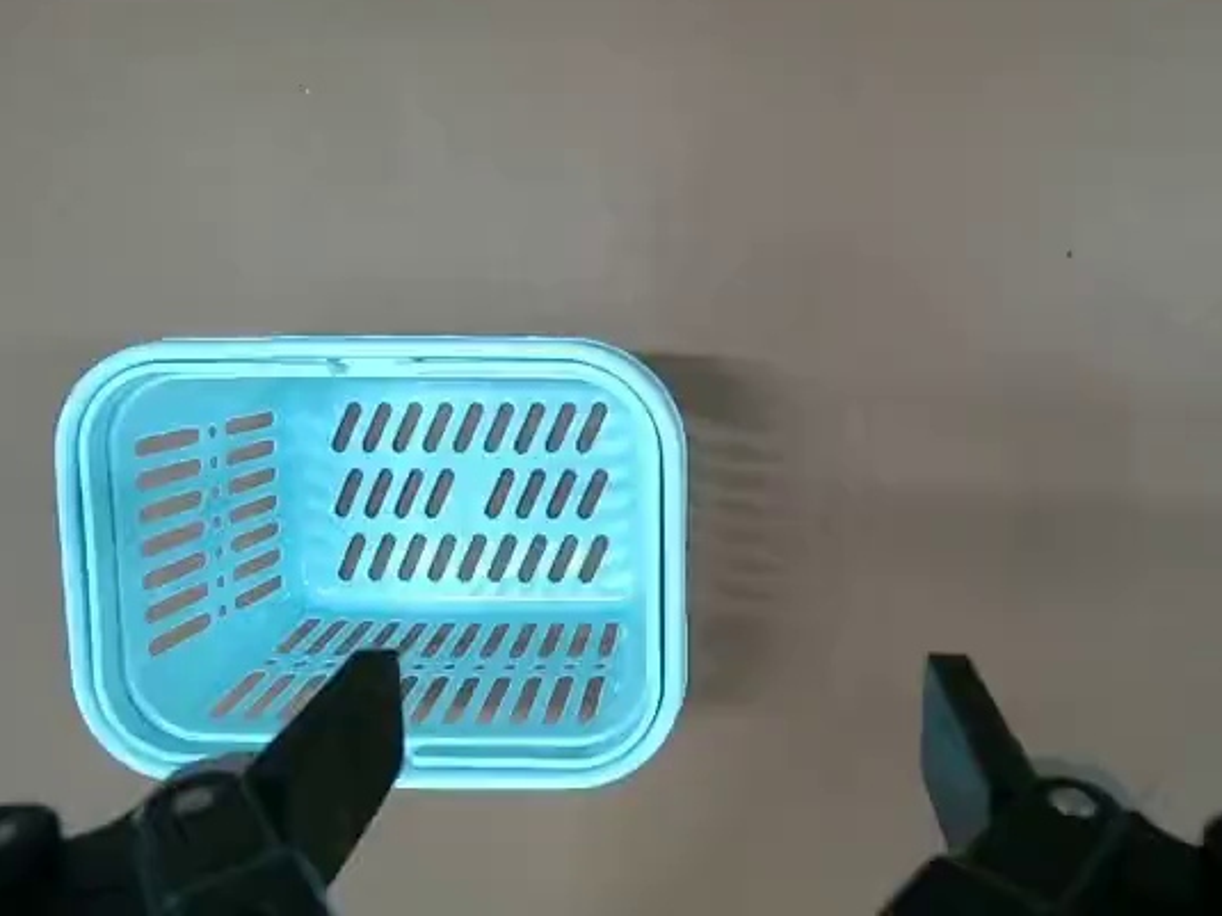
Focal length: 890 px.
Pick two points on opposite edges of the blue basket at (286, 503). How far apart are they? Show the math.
Physical span ≈ 32.2 cm
Edges: (65, 563), (684, 563)
Apparent span = 684 − 65 = 619 px
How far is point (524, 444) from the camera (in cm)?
62.7
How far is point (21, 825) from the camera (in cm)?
9.2
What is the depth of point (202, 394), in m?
0.519
